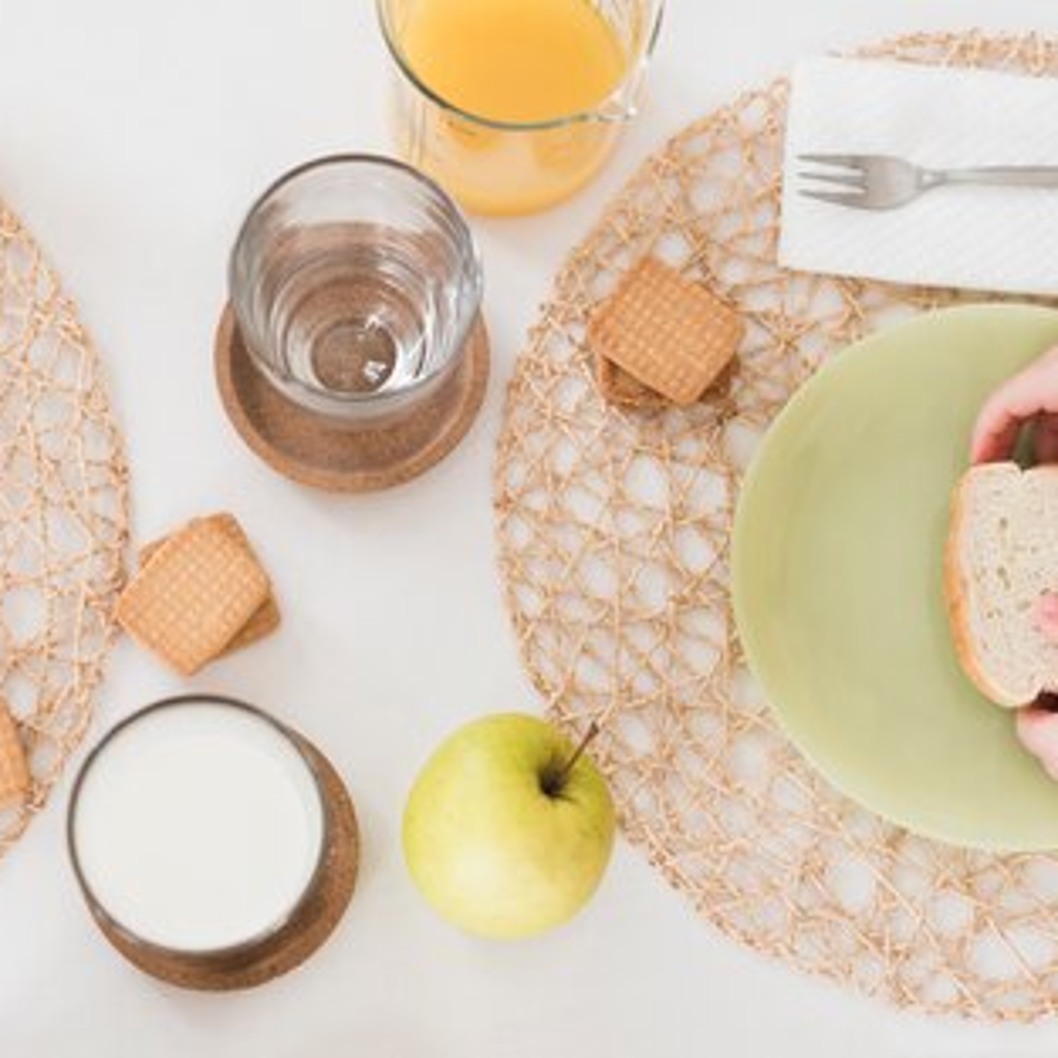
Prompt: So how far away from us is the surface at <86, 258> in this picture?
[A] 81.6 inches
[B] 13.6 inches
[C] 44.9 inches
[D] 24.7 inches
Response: [C]

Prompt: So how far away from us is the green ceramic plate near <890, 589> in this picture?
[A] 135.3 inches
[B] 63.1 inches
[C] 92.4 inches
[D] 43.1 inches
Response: [D]

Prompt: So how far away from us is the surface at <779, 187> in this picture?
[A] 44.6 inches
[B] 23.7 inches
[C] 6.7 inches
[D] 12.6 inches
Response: [A]

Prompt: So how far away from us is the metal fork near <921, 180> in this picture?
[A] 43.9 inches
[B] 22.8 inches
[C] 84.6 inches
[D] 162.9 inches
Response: [A]

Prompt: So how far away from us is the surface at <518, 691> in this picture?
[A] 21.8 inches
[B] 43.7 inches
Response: [B]

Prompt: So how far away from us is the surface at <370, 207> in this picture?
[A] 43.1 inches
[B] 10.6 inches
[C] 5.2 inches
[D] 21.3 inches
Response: [A]

